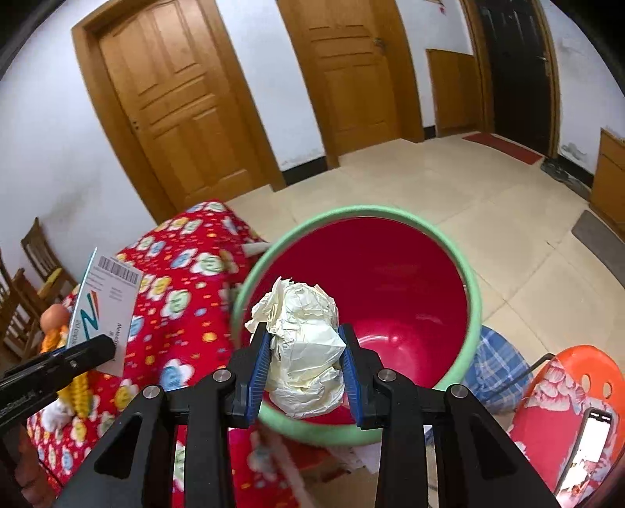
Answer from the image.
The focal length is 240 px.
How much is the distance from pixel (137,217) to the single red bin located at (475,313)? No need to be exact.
approx. 188 cm

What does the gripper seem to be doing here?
It seems to be moving a crumpled piece of paper over a tub, perhaps to drop it in.

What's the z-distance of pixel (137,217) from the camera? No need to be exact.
approx. 140 cm

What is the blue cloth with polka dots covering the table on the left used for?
The polka-dot cloth is red, not blue.

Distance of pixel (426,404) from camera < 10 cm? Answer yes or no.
yes

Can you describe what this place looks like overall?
It is an indoor room with pale tiled flooring, white walls and several wooden doors. In the foreground, a black gripper holds a crumpled piece of paper in front of a large round tub, with a bright patterned cloth to the left. An orange chair with a phone resting on it is at the lower right.

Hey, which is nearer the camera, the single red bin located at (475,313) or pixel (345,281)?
the single red bin located at (475,313)

